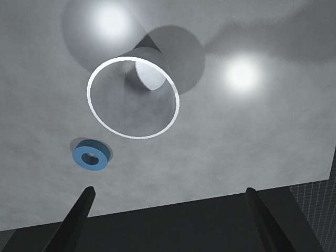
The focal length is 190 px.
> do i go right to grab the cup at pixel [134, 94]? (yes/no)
No
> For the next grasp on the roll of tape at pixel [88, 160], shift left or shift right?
Left
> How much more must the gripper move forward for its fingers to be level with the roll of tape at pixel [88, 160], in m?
About 0.196 m
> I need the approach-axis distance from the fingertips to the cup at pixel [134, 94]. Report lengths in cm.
About 17.9 cm
